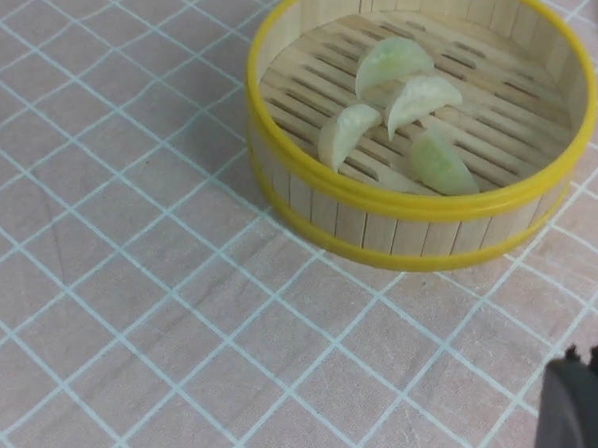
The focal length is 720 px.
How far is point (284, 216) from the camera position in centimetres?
46.3

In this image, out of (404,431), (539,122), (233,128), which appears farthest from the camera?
(233,128)

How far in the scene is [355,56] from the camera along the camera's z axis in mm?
522

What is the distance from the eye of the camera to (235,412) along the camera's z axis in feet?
1.28

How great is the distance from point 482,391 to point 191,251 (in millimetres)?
194

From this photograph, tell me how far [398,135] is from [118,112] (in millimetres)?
206

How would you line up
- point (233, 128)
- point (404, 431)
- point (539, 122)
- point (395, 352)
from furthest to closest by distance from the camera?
point (233, 128)
point (539, 122)
point (395, 352)
point (404, 431)

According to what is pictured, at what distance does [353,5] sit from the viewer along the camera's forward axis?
0.54 metres

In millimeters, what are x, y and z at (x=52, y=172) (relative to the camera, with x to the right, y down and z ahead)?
(-168, -35, 495)

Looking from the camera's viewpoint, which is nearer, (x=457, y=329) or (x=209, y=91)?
(x=457, y=329)

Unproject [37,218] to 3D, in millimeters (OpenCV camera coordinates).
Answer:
(-170, -4, 470)

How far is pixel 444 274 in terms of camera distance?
17.52 inches

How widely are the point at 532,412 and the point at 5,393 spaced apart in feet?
0.94

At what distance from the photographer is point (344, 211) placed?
1.368ft

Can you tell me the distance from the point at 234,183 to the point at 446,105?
0.15 metres

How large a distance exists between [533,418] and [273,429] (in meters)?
0.14

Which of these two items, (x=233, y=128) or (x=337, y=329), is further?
(x=233, y=128)

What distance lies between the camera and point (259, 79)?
1.618ft

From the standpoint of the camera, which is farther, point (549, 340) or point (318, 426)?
point (549, 340)

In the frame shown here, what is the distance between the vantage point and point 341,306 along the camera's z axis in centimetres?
42.9

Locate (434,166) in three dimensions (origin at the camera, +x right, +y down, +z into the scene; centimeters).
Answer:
(8.5, -3.6, 45.1)

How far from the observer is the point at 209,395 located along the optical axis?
396 mm

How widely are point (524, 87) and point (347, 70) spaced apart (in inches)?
4.85
